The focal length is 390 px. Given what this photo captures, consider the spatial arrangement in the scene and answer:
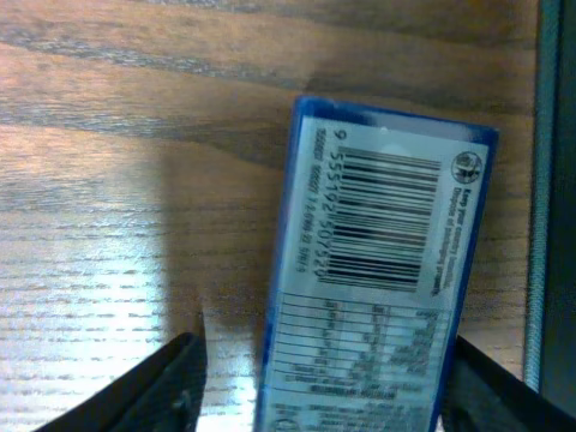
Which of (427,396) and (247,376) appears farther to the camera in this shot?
(247,376)

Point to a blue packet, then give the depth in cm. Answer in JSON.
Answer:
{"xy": [375, 264], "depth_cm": 7.1}

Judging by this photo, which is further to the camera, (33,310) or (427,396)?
(33,310)

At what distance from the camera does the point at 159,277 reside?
3.81 inches

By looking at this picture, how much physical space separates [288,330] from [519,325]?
6.5 centimetres

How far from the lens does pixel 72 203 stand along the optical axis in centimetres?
9.4

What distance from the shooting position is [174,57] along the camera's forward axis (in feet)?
0.286

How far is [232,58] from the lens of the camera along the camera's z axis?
8.7cm

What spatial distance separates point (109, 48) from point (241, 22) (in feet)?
0.096

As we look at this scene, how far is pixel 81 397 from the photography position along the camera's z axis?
0.103 metres

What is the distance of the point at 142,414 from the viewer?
6.7 cm

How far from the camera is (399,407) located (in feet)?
0.254

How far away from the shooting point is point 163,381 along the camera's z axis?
7.5cm

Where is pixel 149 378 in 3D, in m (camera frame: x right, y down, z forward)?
(-0.025, 0.029, 0.072)

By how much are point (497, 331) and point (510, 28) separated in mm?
75

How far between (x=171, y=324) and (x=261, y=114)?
0.056 m

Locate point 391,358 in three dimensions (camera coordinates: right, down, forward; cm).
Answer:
(2.1, 2.8, 7.5)
